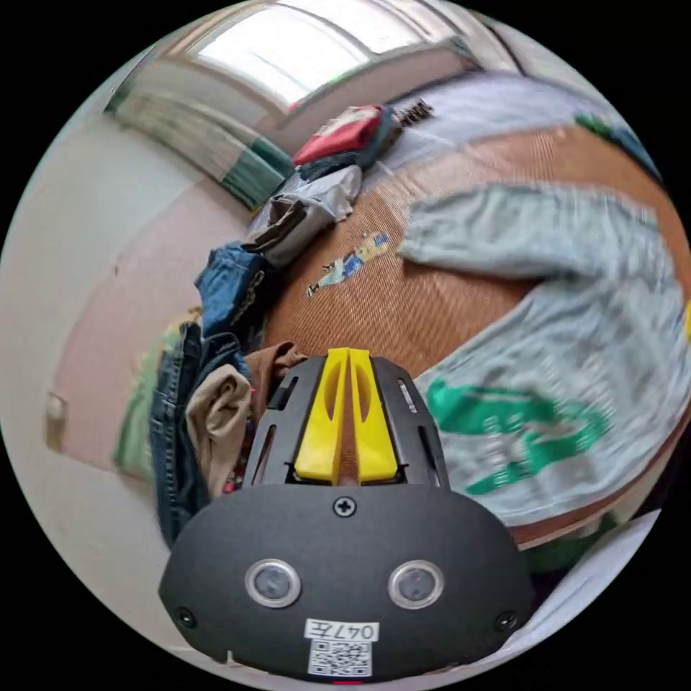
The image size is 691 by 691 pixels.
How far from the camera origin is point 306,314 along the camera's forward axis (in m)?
0.43

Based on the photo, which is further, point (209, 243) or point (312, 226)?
point (209, 243)

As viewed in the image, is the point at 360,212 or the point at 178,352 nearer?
the point at 178,352

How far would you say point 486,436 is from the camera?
17.5cm

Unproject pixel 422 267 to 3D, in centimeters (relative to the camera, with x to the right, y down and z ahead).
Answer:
(12.0, -13.7, 29.7)

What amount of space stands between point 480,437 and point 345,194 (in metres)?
0.65

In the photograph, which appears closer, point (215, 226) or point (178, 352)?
point (178, 352)

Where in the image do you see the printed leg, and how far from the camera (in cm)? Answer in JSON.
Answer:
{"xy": [519, 432], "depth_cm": 15.4}

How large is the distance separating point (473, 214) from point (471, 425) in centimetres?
33.9

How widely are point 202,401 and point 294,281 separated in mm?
391

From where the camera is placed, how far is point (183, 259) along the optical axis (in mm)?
949

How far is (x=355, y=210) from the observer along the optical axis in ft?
1.57

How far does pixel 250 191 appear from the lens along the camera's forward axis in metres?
1.40

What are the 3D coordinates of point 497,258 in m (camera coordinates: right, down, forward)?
(0.214, -0.134, 0.224)

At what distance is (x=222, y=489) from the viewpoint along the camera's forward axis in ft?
0.77

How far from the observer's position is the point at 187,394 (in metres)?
0.24

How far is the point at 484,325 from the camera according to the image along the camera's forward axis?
0.22 metres

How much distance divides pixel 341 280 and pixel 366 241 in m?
0.11
